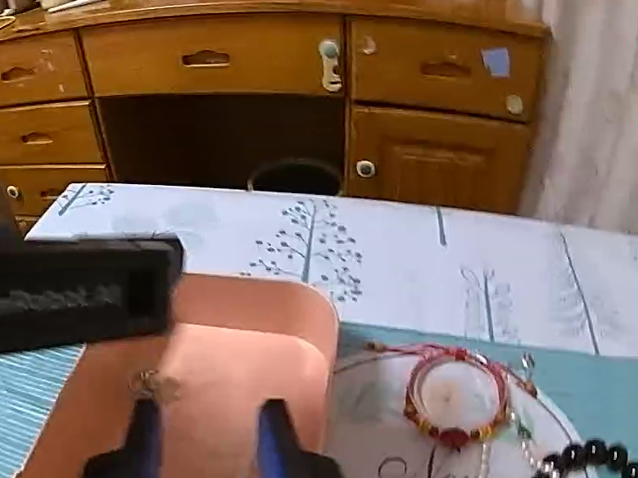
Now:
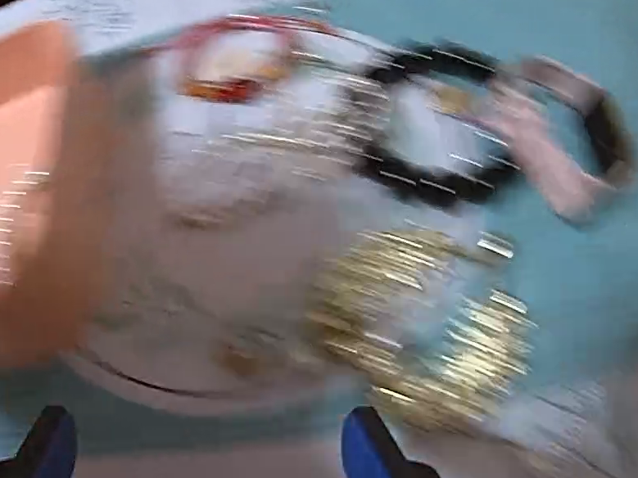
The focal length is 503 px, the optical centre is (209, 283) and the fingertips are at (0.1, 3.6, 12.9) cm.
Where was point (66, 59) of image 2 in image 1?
[328, 347]
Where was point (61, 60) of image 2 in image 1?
[324, 347]
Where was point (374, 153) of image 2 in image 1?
out of view
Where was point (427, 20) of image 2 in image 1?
[605, 406]
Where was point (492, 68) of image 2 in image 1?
out of view
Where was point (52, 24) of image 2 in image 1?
[314, 292]
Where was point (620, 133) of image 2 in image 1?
out of view
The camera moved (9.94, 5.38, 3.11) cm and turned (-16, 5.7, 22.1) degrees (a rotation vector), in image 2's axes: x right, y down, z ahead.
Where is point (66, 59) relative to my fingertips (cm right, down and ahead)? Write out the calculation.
Match in image 1: (328, 347)
Lens distortion: too large to triangulate
Depth ≈ 20.8 cm
Right of the camera ≈ -6.6 cm
Down from the camera ≈ -10.3 cm
From the fingertips = (right, down, depth) - fingertips = (-6.6, -10.3, 20.8) - (0.1, 3.6, 12.9) = (-6.7, -13.9, 7.9) cm
Between the fingers? no
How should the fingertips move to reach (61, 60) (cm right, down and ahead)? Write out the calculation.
Match in image 1: (324, 347)
Lens distortion: too large to triangulate
Depth ≈ 20.4 cm
Right of the camera ≈ -6.7 cm
Down from the camera ≈ -10.1 cm
From the fingertips = (right, down, depth) - fingertips = (-6.7, -10.1, 20.4) - (0.1, 3.6, 12.9) = (-6.8, -13.7, 7.5) cm
Between the fingers? no
